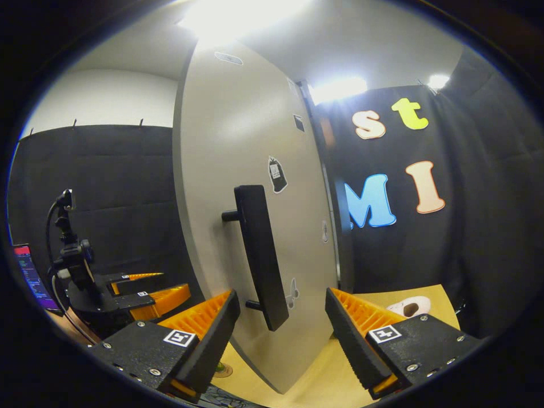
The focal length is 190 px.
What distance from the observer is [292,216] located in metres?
0.267

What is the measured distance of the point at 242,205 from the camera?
0.451ft

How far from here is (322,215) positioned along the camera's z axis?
37.7 cm

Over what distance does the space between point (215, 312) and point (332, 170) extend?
0.416m

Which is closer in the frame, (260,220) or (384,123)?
(260,220)

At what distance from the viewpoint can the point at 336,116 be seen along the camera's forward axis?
3.309 feet

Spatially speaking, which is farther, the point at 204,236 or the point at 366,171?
the point at 366,171

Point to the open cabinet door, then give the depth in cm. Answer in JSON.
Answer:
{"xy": [255, 170], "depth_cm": 20.8}

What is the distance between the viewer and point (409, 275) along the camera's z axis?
25.23 inches

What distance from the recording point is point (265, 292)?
0.461 feet

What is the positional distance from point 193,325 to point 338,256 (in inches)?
15.95

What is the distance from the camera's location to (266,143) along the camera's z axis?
23.9 centimetres

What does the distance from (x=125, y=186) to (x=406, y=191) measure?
1387 mm

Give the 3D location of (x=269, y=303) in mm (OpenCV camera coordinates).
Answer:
(-3, 101, 142)

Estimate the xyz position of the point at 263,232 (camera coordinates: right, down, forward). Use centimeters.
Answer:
(-0.7, 2.7, 15.2)

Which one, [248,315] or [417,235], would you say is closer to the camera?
[248,315]

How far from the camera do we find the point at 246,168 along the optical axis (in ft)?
0.636

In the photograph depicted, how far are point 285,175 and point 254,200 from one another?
133 millimetres
